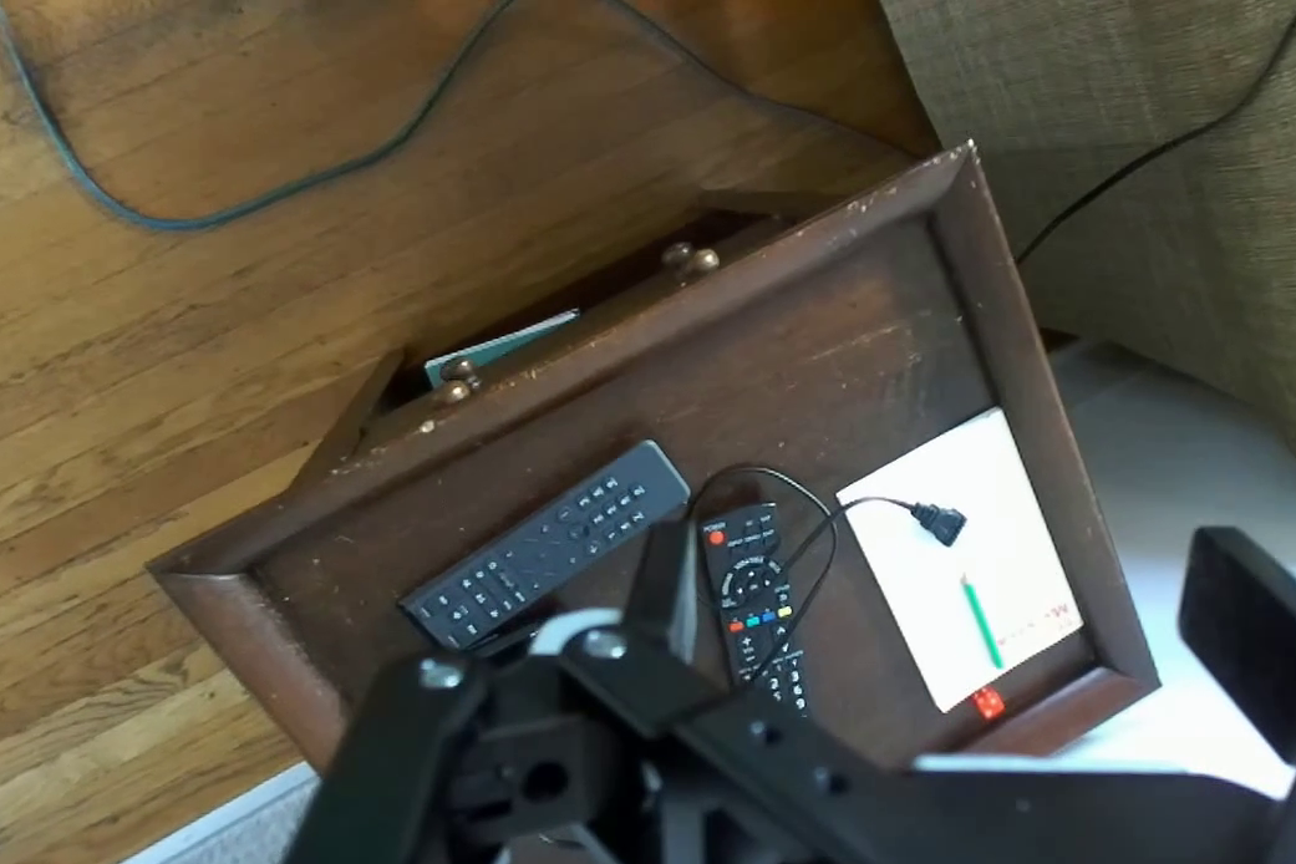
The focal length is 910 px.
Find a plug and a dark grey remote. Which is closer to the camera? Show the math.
Plug: at (936, 518), depth ~ 59.8 cm
Dark grey remote: at (633, 493), depth ~ 53.2 cm
Compare the depths: 53.2 < 59.8
Closer: dark grey remote
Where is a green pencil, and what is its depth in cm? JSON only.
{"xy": [970, 589], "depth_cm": 63.3}
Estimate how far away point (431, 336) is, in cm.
114.5
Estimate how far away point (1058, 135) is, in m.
0.90
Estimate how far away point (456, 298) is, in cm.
114.0
